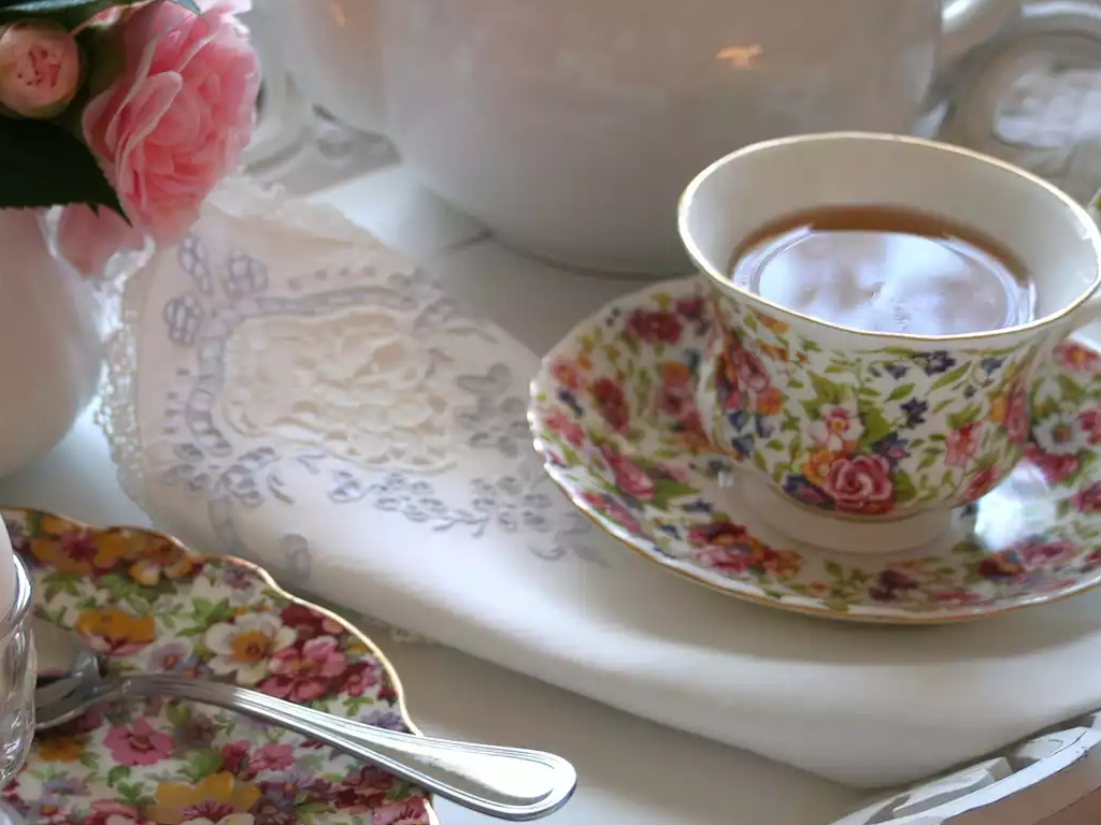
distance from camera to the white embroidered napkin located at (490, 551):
581 mm
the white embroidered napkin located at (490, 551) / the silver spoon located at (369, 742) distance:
77 mm
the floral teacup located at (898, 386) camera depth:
549 mm
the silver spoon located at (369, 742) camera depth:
517 mm
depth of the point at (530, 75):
627 mm
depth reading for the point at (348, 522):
582 mm
